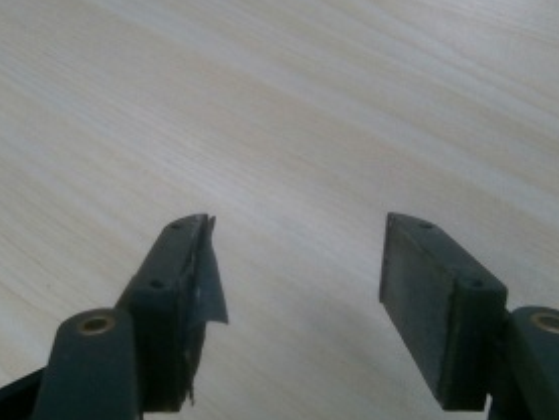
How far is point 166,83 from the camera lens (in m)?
0.191

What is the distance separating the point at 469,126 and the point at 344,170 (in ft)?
0.168

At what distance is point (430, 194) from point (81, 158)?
13.9cm

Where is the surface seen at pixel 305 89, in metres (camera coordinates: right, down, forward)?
(0.011, -0.050, 0.184)

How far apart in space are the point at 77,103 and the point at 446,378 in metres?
0.182

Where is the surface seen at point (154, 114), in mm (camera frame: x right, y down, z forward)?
(-54, -41, 185)

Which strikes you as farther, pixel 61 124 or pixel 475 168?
pixel 61 124

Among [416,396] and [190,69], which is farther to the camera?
[190,69]

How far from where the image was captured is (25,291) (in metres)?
0.157

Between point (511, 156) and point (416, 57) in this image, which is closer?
point (511, 156)

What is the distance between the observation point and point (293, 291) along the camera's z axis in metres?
0.151

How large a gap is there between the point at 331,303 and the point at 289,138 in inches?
2.65

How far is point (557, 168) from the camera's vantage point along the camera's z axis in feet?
0.533

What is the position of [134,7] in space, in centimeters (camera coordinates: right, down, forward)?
(-7.1, -9.9, 21.2)

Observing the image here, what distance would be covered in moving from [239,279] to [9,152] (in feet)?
0.384

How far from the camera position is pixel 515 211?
157 millimetres

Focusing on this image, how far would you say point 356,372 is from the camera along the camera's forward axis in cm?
13.9

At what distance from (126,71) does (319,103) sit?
8.9cm

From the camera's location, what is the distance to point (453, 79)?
0.594ft

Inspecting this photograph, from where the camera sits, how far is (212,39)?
0.200m

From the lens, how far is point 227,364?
0.143 m

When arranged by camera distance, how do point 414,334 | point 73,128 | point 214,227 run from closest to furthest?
point 414,334
point 214,227
point 73,128

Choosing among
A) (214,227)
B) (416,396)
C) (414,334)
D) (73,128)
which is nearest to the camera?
(414,334)
